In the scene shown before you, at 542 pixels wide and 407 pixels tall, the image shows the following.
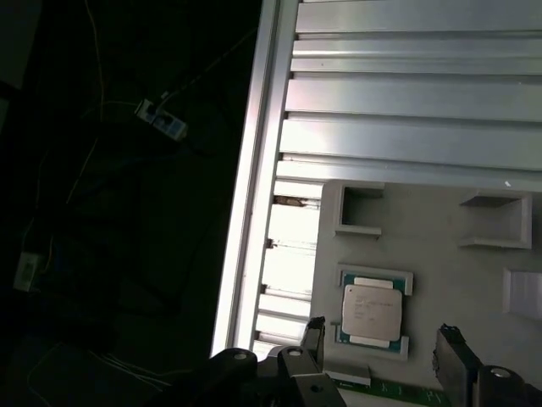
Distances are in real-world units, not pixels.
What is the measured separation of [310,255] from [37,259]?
1324mm

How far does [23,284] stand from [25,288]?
0.76 inches

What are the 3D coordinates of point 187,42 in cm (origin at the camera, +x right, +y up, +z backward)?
(-30.3, 61.9, -123.4)

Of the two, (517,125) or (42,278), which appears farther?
(42,278)

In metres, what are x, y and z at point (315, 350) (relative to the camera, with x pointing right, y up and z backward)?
(0.018, -0.055, -0.130)

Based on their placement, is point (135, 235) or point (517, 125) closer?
point (517, 125)

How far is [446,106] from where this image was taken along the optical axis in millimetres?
280

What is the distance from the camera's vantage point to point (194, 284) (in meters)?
1.106

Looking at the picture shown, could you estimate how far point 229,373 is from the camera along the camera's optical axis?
10.4 centimetres

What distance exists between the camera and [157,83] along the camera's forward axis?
123.4 centimetres

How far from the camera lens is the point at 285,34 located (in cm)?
31.9

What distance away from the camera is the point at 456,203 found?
261mm

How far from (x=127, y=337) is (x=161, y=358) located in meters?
0.143

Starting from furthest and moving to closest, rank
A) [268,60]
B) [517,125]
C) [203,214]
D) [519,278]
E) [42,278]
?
1. [42,278]
2. [203,214]
3. [268,60]
4. [517,125]
5. [519,278]

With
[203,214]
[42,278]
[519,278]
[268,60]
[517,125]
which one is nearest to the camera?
[519,278]

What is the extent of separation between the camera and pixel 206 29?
1.226 m

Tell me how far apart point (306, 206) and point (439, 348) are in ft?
0.556

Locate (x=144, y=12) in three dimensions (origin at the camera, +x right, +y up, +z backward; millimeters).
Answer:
(-486, 768, -1290)

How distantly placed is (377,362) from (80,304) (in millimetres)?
1219

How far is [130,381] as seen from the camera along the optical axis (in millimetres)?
1115

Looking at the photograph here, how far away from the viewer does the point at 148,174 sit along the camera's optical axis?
3.913ft

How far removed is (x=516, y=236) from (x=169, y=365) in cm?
111.4

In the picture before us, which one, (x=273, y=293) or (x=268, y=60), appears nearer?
(x=273, y=293)
